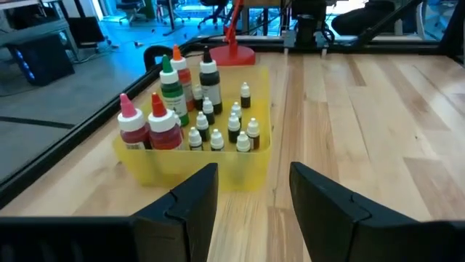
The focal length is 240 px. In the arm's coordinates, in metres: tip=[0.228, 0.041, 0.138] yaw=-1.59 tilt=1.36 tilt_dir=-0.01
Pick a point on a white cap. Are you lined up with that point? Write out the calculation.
White cap: at (131, 124)
Where the gripper would land if it went straight down: below the picture
Gap right in the picture ~ -0.123 m
Gap up in the picture ~ 0.136 m
Picture right, in the arm's axes = (cos(yaw), sin(yaw)) = (cos(-1.59), sin(-1.59)) = (-0.019, -1.000)
Picture up, in the arm's axes = (-sin(yaw), cos(yaw)) = (1.000, -0.019)
Move = gap right * picture right + gap up * picture up = -0.123 * (-0.019, -1.000) + 0.136 * (1.000, -0.019) = (0.138, 0.120) m
Target = tip + move = (0.228, 0.041) + (0.138, 0.120) = (0.366, 0.161) m
Distance to move = sqrt(0.138**2 + 0.120**2) = 0.183 m
Lined up (within 0.02 m)? 0.183 >= 0.02, so no
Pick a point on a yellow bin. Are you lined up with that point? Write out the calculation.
Yellow bin: at (160, 167)
Where the gripper would land if it went straight down: below the picture
Gap right in the picture ~ -0.099 m
Gap up in the picture ~ 0.124 m
Picture right, in the arm's axes = (cos(yaw), sin(yaw)) = (cos(-1.59), sin(-1.59)) = (-0.019, -1.000)
Picture up, in the arm's axes = (-sin(yaw), cos(yaw)) = (1.000, -0.019)
Move = gap right * picture right + gap up * picture up = -0.099 * (-0.019, -1.000) + 0.124 * (1.000, -0.019) = (0.126, 0.097) m
Target = tip + move = (0.228, 0.041) + (0.126, 0.097) = (0.354, 0.138) m
Distance to move = sqrt(0.126**2 + 0.097**2) = 0.159 m
Lined up (within 0.02 m)? 0.159 >= 0.02, so no
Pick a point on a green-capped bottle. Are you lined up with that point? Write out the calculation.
Green-capped bottle: at (171, 87)
Where the gripper would land if it went straight down: below the picture
Gap right in the picture ~ -0.109 m
Gap up in the picture ~ 0.261 m
Picture right, in the arm's axes = (cos(yaw), sin(yaw)) = (cos(-1.59), sin(-1.59)) = (-0.019, -1.000)
Picture up, in the arm's axes = (-sin(yaw), cos(yaw)) = (1.000, -0.019)
Move = gap right * picture right + gap up * picture up = -0.109 * (-0.019, -1.000) + 0.261 * (1.000, -0.019) = (0.263, 0.104) m
Target = tip + move = (0.228, 0.041) + (0.263, 0.104) = (0.491, 0.145) m
Distance to move = sqrt(0.263**2 + 0.104**2) = 0.283 m
Lined up (within 0.02 m)? 0.283 >= 0.02, so no
